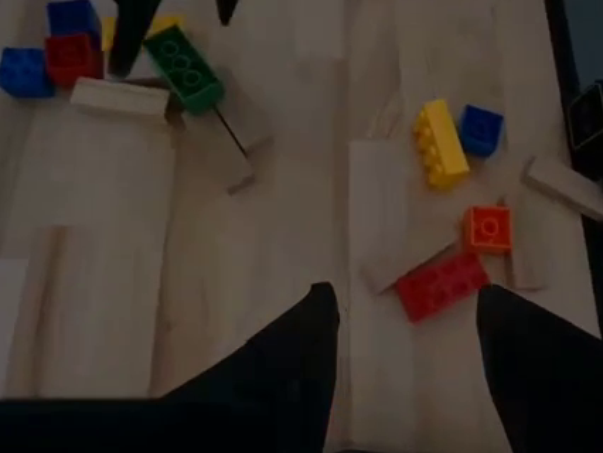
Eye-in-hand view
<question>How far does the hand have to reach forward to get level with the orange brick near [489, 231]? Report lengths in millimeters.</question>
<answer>237 millimeters</answer>
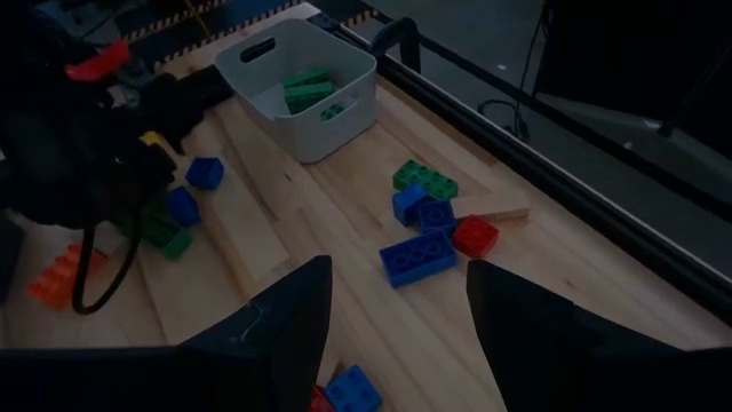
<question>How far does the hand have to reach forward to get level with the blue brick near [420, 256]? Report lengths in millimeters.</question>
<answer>209 millimeters</answer>
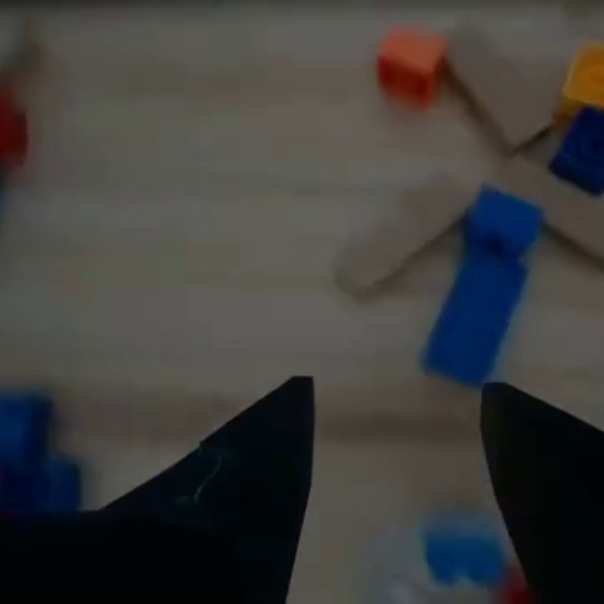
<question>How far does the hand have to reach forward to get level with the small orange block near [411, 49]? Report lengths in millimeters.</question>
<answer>215 millimeters</answer>
